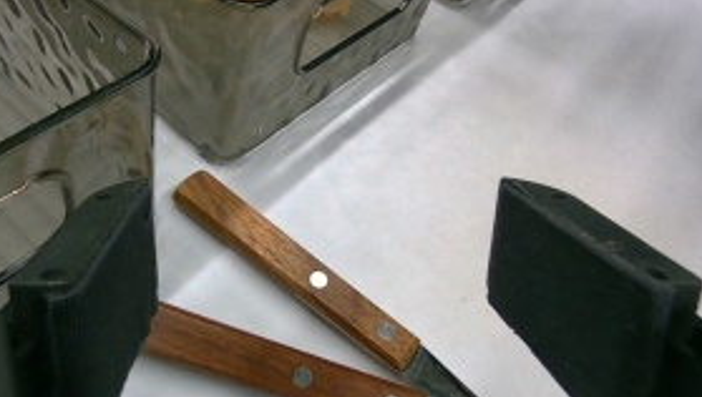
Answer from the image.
The distance between the lens and point (96,69) is 6.2 inches.
From point (552,28) to point (685,167) it is 4.2 inches.
The direct distance between point (295,214) and point (96,69) works out to 3.5 inches.
Comparing how far point (552,28) and point (660,162) are from the camera, the farther is point (552,28).
The camera's distance to point (685,167) comes out to 11.4 inches.
Looking at point (295,214) and point (429,152), the one further back is point (429,152).
